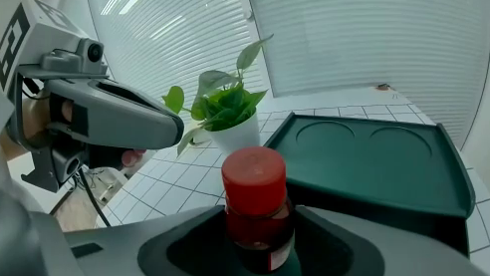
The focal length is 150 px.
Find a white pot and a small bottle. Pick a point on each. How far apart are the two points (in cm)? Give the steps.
White pot: pixel (243, 135), depth ≈ 26.6 cm
Small bottle: pixel (254, 174), depth ≈ 7.6 cm
Gap in the image plane ≈ 3.2 cm
Depth gap = 26.6 - 7.6 = 19.0 cm
Straight-line distance = sqrt(gap in the image plane^2 + depth gap^2) = sqrt(3.2^2 + 19.0^2) = 19.3 cm
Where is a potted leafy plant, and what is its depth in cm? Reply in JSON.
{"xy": [219, 100], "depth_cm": 23.6}
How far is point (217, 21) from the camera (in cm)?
50.3
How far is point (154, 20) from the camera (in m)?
0.546
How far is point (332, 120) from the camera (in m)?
0.230
